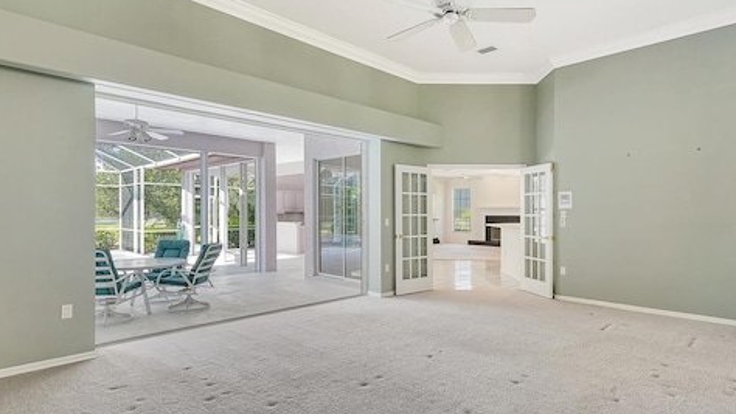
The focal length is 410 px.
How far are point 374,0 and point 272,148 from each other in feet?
18.8

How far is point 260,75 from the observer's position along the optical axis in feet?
16.1

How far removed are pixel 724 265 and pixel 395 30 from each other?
15.9ft

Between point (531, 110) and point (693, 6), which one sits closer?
point (693, 6)

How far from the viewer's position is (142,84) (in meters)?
3.87

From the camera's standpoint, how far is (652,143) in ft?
17.0

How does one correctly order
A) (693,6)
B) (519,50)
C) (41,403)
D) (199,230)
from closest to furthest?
(41,403) → (693,6) → (519,50) → (199,230)

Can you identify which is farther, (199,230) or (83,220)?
(199,230)

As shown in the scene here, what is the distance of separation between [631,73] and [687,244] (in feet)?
7.69

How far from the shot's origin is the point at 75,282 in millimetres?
3785

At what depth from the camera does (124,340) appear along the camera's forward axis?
14.1 feet

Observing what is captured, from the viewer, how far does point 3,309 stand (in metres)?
3.44

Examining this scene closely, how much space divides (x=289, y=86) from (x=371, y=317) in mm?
3041

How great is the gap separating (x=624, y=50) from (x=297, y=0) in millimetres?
4325

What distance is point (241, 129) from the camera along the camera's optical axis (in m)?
8.23

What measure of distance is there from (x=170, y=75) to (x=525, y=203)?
5.50 metres

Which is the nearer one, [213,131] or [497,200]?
[213,131]

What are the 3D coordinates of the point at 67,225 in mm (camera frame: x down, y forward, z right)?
(166, 3742, -2608)

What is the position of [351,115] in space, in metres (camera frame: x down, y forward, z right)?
(-1.26, 5.71, -0.21)

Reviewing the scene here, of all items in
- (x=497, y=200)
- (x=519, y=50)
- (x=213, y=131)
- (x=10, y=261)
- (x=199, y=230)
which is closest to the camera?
(x=10, y=261)

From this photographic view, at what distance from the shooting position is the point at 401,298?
6290 mm

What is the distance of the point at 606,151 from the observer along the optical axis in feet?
18.4

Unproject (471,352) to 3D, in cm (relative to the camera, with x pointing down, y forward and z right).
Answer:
(137, 379, 98)
